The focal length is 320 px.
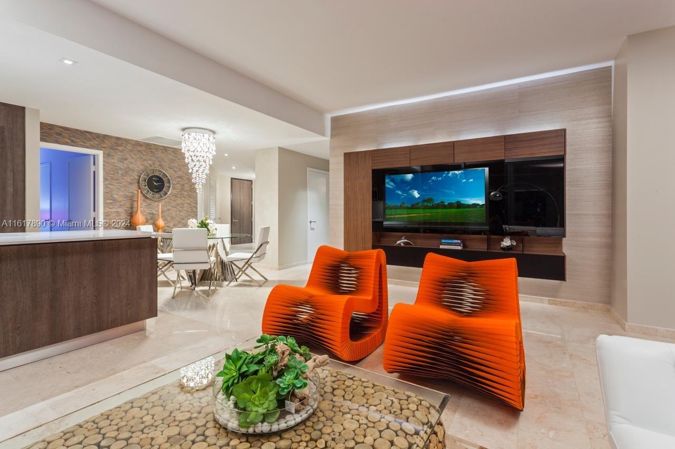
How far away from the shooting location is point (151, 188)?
630cm

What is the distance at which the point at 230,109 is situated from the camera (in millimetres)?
4145

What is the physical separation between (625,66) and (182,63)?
4.42 metres

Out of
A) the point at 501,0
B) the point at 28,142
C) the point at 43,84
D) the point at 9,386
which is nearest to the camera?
the point at 9,386

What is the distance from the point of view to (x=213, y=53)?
3.48 metres

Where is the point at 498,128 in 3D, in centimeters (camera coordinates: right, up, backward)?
(210, 126, -422)

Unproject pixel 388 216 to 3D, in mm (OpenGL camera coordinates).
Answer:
(784, 129, -4926)

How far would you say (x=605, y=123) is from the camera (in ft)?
11.9

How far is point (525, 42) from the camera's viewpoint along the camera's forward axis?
10.7 ft

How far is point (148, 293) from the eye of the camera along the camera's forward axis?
311cm

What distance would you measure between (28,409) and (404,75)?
175 inches

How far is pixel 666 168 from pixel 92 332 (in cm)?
526

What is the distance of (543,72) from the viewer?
390cm

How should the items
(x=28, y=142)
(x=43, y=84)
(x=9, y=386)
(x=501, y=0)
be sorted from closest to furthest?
(x=9, y=386), (x=501, y=0), (x=43, y=84), (x=28, y=142)

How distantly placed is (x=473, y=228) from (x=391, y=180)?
4.52 ft

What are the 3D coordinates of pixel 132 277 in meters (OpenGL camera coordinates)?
(-1.91, -0.49, -3.00)

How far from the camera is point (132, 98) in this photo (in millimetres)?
3740

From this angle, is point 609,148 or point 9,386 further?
point 609,148

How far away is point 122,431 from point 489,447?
5.07ft

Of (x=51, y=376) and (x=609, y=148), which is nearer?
(x=51, y=376)

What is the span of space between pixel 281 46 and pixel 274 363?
3164 mm

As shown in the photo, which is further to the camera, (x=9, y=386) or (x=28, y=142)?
(x=28, y=142)

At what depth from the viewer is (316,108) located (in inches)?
207
